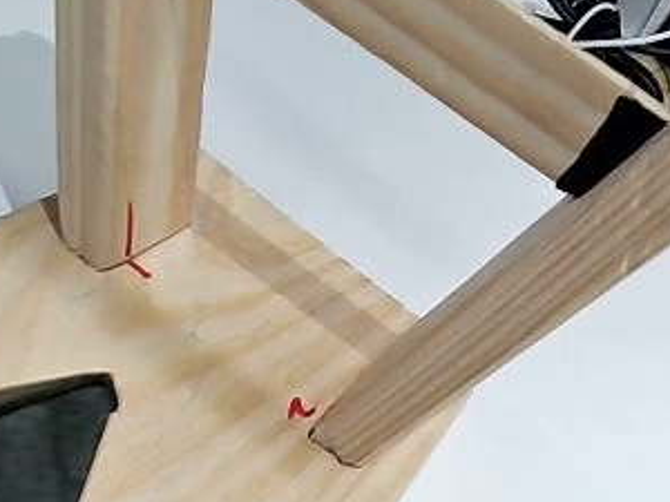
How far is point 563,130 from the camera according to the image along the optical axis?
136 mm

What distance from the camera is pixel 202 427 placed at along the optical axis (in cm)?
17.7

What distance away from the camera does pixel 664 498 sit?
9.26 inches

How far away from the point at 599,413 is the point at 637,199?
0.16 meters

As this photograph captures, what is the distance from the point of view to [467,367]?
0.499ft

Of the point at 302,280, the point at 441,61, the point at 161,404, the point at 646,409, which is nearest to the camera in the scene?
the point at 441,61

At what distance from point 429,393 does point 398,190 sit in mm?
165

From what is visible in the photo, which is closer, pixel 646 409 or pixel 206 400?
pixel 206 400

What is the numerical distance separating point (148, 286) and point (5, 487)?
0.426 ft

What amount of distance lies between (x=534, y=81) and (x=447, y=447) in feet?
0.44

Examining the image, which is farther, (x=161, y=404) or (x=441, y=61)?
(x=161, y=404)

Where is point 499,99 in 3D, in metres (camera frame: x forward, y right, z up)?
(0.141, 0.034, 0.031)

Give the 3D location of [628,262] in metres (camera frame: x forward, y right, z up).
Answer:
(0.127, 0.057, -0.002)

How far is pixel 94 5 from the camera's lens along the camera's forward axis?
6.55 inches

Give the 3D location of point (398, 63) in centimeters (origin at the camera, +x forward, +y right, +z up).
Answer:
(15.1, 1.4, 3.9)

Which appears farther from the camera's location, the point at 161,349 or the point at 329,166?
the point at 329,166

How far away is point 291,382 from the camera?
19.5 cm

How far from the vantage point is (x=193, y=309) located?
20.3 centimetres

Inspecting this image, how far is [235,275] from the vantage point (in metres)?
0.22

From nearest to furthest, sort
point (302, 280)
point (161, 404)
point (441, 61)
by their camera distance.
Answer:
point (441, 61) → point (161, 404) → point (302, 280)

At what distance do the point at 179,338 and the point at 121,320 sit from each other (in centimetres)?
1.5

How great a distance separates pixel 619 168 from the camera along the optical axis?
0.13 metres

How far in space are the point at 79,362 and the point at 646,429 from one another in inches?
8.34
